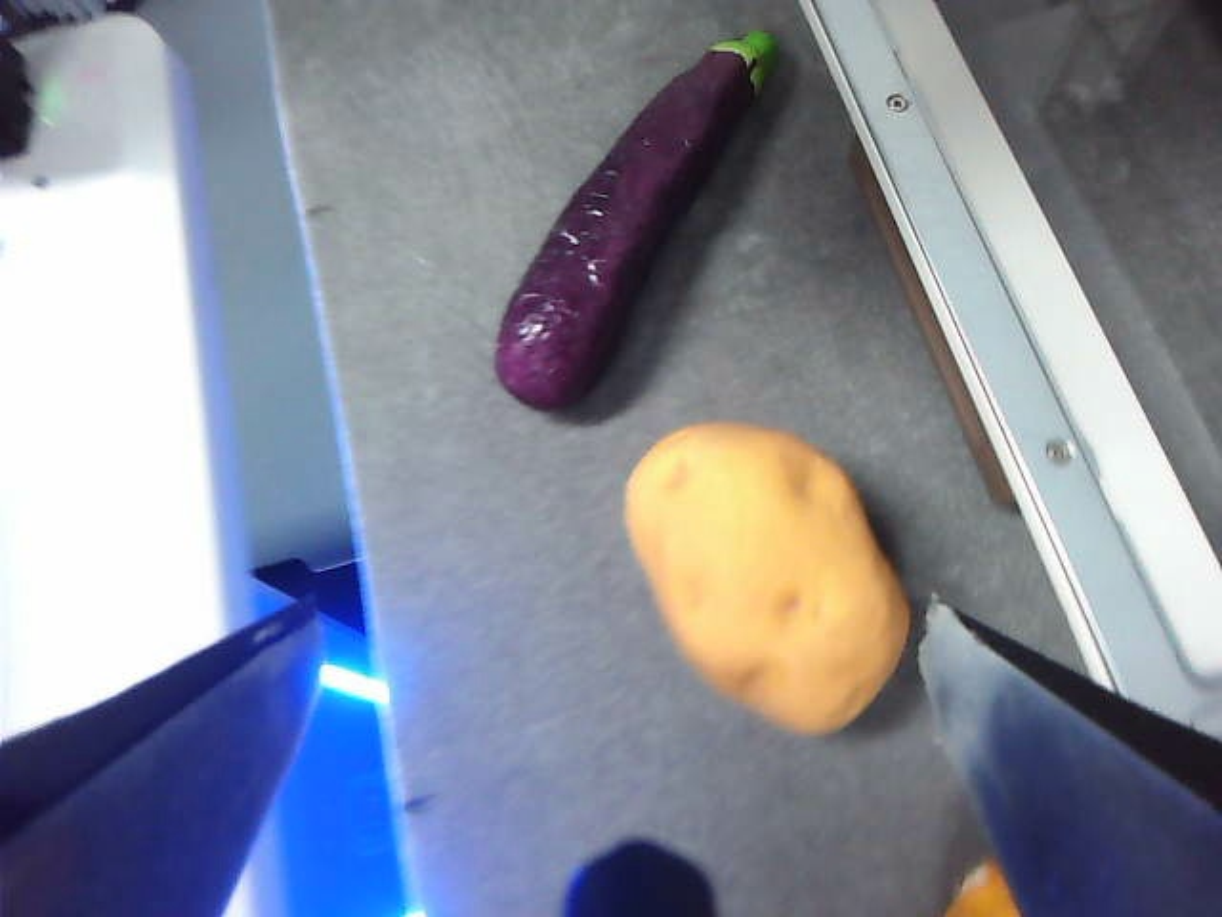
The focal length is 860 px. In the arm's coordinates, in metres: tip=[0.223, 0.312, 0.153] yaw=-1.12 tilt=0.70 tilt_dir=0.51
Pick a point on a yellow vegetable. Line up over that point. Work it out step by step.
Yellow vegetable: at (770, 574)
Going straight down, the gripper lands at: (644, 688)
Offset right in the picture ≈ 0.033 m
Offset up in the picture ≈ 0.024 m
Picture right, in the arm's axes = (cos(yaw), sin(yaw)) = (cos(-1.12), sin(-1.12)) = (0.436, -0.900)
Picture up, in the arm's axes = (-sin(yaw), cos(yaw)) = (0.900, 0.436)
Move = offset right · picture right + offset up · picture up = 0.033 · (0.436, -0.900) + 0.024 · (0.900, 0.436) = (0.036, -0.019) m
Target = tip + move = (0.223, 0.312) + (0.036, -0.019) = (0.259, 0.293) m
Length of the move = √(0.036² + (-0.019)²) = 0.041 m
Lined up to begin with (within 0.02 m)? 0.041 ≥ 0.02, so no
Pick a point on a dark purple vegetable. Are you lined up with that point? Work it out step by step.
Dark purple vegetable: at (566, 314)
Going straight down, the gripper lands at: (644, 688)
Offset right in the picture ≈ -0.024 m
Offset up in the picture ≈ 0.111 m
Picture right, in the arm's axes = (cos(yaw), sin(yaw)) = (cos(-1.12), sin(-1.12)) = (0.436, -0.900)
Picture up, in the arm's axes = (-sin(yaw), cos(yaw)) = (0.900, 0.436)
Move = offset right · picture right + offset up · picture up = -0.024 · (0.436, -0.900) + 0.111 · (0.900, 0.436) = (0.089, 0.070) m
Target = tip + move = (0.223, 0.312) + (0.089, 0.070) = (0.312, 0.382) m
Length of the move = √(0.089² + 0.070²) = 0.113 m
Lined up (within 0.02 m)? 0.113 ≥ 0.02, so no
